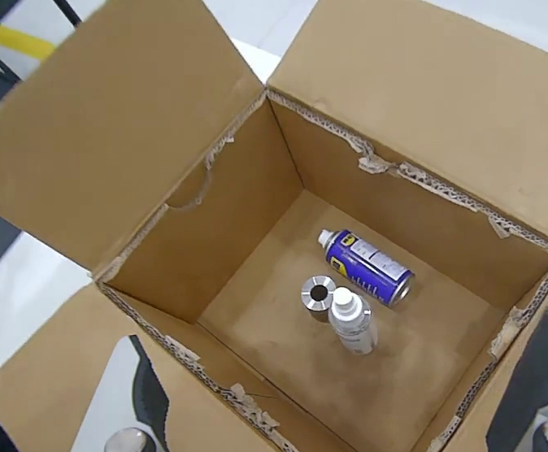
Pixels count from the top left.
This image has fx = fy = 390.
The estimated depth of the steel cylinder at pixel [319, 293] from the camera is 16.1 in.
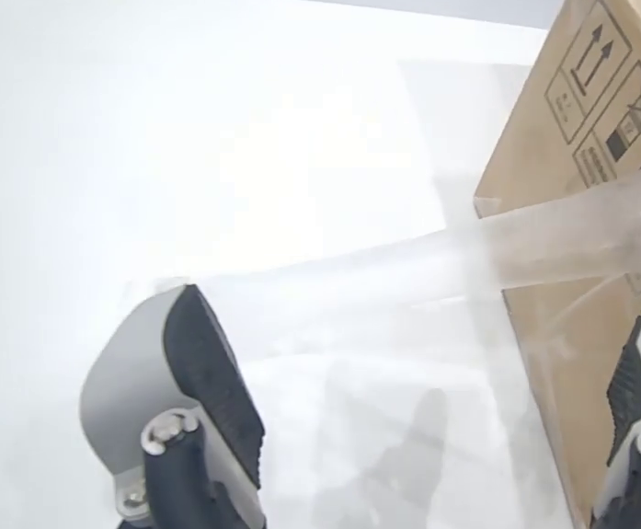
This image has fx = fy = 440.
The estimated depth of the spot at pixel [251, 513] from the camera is 3.4 in.
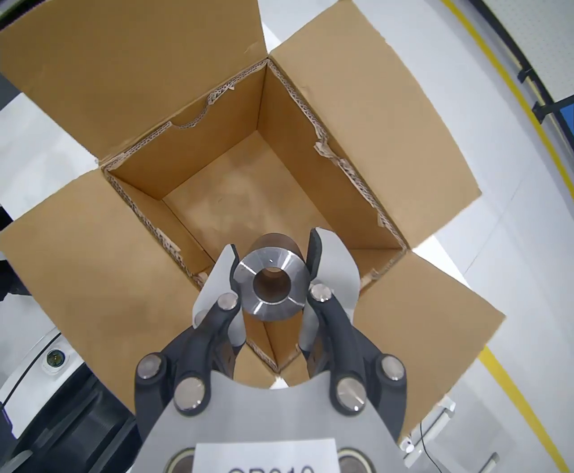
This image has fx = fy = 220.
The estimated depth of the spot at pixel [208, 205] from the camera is 15.2 in.
